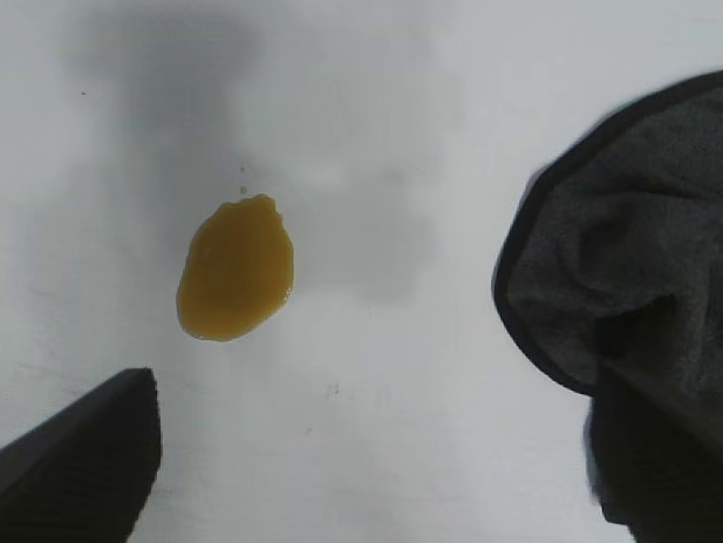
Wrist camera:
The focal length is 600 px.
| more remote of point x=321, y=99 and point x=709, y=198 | point x=321, y=99 |
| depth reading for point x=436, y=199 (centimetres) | 27.5 |
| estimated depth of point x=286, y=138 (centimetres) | 29.1 |
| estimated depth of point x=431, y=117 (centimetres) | 27.4 |
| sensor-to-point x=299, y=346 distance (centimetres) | 29.2 |
